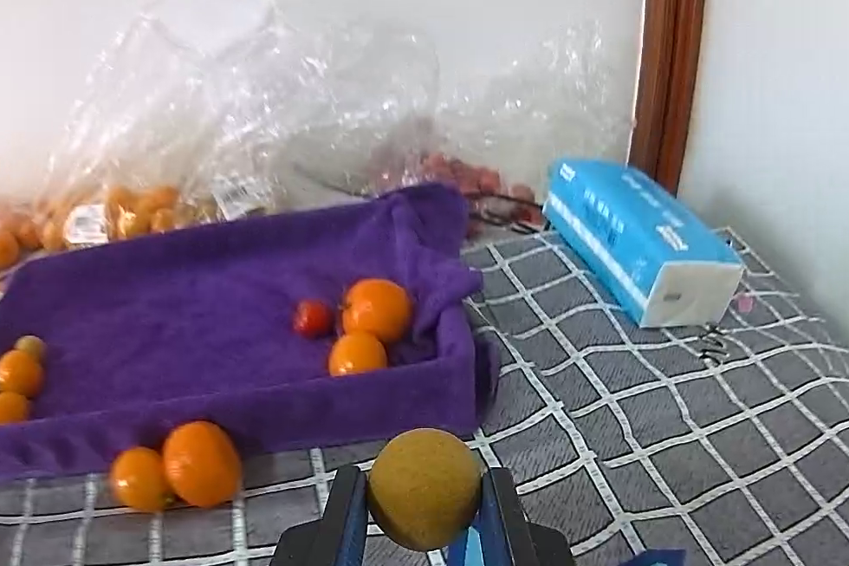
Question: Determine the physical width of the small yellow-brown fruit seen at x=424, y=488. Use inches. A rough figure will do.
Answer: 1

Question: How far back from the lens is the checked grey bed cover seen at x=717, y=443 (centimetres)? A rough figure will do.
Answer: 26

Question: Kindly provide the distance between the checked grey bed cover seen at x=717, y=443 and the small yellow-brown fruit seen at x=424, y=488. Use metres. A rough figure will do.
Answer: 0.22

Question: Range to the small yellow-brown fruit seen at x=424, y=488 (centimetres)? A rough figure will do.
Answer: 11

